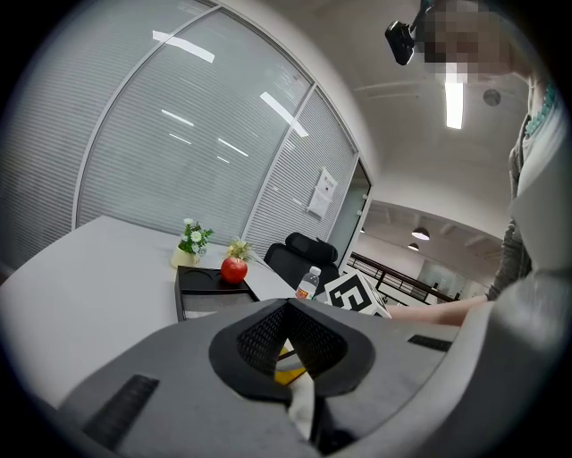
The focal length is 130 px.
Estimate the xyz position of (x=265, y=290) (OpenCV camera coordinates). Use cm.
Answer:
(-9.5, 26.6, 56.2)

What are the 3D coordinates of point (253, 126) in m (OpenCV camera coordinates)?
(-0.233, -0.710, 0.775)

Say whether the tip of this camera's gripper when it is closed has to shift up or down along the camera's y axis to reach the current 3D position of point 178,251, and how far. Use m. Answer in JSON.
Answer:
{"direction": "down", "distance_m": 0.028}

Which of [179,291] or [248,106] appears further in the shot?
[248,106]

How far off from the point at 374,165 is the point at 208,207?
2653mm

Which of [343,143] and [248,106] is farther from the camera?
[343,143]

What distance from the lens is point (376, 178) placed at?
222.9cm

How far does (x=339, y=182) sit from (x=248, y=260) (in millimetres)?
1404

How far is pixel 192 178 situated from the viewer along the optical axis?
0.668 meters

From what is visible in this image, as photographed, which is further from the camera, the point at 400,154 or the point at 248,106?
the point at 400,154

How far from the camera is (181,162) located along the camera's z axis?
60.0cm

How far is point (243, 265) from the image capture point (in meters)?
0.396

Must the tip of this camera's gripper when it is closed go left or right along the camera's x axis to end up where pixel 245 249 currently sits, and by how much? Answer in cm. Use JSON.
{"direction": "left", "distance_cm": 25.5}

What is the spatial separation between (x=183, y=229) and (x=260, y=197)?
56.4 centimetres

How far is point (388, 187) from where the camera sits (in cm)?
215.2

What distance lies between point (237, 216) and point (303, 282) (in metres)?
0.667

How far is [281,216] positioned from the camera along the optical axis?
1171 millimetres

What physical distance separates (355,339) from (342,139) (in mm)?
1894

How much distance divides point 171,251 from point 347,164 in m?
1.960

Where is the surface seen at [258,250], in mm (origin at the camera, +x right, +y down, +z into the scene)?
(-244, 170, 1127)

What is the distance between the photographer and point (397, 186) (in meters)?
2.034

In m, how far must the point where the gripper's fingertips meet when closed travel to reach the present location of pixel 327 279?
0.807

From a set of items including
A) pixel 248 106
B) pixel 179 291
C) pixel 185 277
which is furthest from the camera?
pixel 248 106

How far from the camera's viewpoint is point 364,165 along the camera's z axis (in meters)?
1.830

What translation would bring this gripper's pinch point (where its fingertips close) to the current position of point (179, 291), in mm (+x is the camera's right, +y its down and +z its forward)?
(-260, 89, 138)

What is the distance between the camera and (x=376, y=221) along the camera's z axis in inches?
168.65

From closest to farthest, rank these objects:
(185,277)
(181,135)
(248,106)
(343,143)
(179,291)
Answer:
1. (179,291)
2. (185,277)
3. (181,135)
4. (248,106)
5. (343,143)
